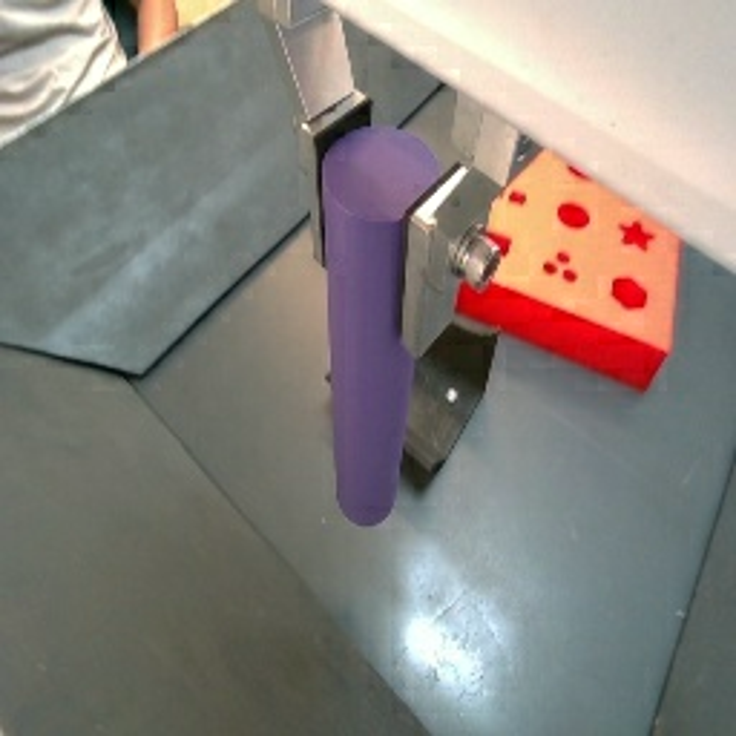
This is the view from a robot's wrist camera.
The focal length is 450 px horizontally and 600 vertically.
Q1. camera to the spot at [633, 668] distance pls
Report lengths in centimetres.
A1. 33.8 centimeters

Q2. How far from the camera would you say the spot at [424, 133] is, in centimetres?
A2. 66.6 centimeters

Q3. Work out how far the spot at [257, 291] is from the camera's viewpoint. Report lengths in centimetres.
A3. 53.2 centimeters

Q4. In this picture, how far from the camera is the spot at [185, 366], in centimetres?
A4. 48.5 centimeters

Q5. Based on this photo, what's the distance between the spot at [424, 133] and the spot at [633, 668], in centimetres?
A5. 55.6 centimeters

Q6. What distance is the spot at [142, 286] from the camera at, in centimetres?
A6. 48.2 centimeters

